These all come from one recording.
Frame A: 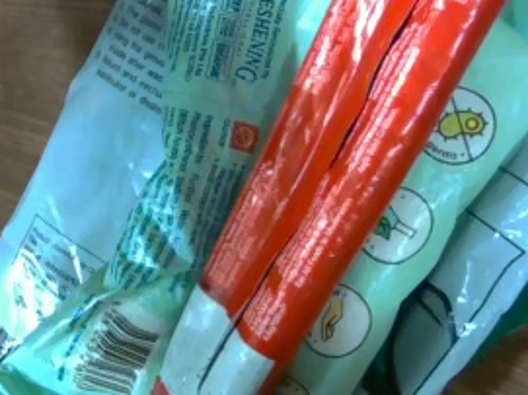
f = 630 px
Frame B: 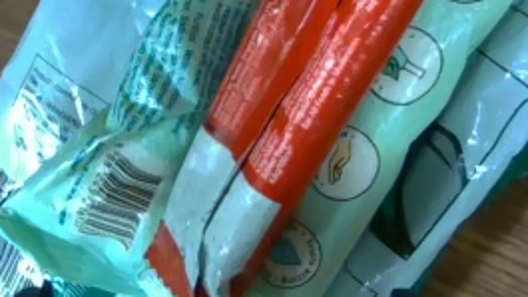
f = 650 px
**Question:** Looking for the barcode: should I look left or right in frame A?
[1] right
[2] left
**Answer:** 2

